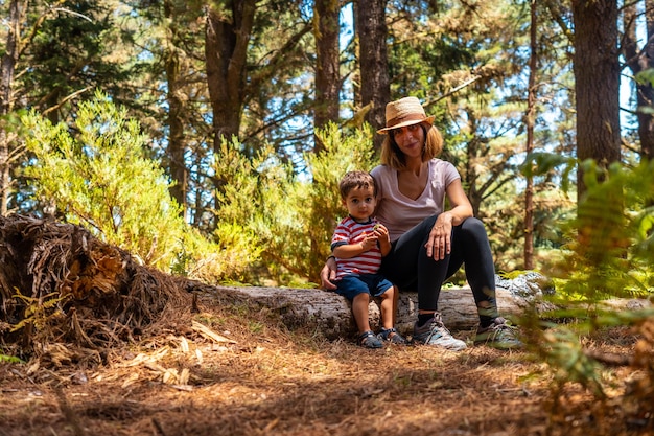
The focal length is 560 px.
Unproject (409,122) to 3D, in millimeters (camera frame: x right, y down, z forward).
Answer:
(577, -669, 3912)

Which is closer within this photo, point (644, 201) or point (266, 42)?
point (644, 201)

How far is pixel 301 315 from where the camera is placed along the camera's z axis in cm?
375

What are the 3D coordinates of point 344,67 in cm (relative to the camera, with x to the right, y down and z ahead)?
(60, -528, 1950)

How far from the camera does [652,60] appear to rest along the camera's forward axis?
14.2 m

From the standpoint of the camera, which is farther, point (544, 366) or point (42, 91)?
point (42, 91)

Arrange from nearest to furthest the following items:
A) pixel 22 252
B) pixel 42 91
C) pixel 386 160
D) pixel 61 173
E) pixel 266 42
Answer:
1. pixel 22 252
2. pixel 386 160
3. pixel 61 173
4. pixel 42 91
5. pixel 266 42

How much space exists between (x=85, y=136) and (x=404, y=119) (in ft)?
12.4

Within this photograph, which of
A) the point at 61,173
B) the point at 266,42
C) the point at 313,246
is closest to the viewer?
the point at 61,173

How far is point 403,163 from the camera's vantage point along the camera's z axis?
4105 millimetres

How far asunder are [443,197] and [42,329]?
2737mm

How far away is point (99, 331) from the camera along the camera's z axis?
9.53ft

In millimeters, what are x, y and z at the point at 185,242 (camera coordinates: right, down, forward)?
(-1672, 284, 6570)

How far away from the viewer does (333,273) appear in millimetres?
3986

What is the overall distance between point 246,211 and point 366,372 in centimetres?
510

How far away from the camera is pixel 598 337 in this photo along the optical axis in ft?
11.4

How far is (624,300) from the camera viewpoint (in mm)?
4602

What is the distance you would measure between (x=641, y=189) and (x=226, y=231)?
18.1 feet

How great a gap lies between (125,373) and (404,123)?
2.42m

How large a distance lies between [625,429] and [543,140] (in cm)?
2234

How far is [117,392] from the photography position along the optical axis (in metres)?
2.38

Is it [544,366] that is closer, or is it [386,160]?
[544,366]

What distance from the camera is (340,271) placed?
396 cm
